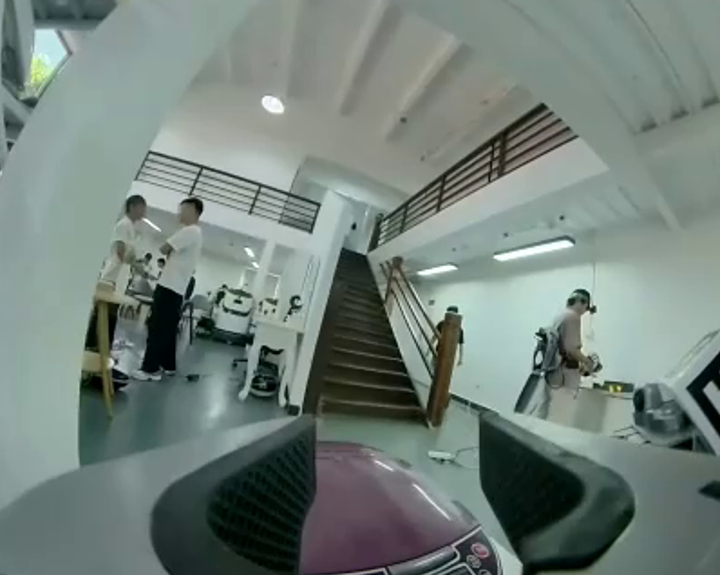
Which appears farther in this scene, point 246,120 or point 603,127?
point 246,120

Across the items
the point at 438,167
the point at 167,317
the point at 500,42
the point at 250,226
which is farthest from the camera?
the point at 438,167

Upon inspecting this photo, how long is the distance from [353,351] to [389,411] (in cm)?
90.5

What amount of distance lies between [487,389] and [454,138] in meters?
5.787

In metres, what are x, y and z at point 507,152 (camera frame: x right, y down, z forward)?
(1.757, -1.668, 2.813)

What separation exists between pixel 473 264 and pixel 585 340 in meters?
2.513

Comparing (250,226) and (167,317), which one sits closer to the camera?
(167,317)

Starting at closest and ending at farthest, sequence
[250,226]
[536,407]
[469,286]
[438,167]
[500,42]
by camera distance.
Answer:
[500,42] → [536,407] → [469,286] → [250,226] → [438,167]

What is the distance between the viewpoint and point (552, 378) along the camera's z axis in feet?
6.056

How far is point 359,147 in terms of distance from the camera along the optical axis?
6889 millimetres

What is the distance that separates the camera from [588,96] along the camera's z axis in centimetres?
106.3

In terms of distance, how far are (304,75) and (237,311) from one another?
5508mm

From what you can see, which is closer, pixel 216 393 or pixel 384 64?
pixel 216 393

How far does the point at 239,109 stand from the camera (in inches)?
235.43

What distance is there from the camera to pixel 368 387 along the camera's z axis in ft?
9.533

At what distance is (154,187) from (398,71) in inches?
231.42

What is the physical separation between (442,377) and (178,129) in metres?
7.595

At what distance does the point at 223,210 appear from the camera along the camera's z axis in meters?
5.748

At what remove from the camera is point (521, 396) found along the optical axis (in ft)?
6.557

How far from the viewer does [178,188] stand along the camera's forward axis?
557.0 centimetres

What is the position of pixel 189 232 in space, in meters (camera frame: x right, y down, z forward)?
(-1.602, -0.506, 2.360)

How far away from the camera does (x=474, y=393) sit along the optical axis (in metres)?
3.794

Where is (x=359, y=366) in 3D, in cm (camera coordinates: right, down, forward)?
(-2.2, 95.3, 323.2)
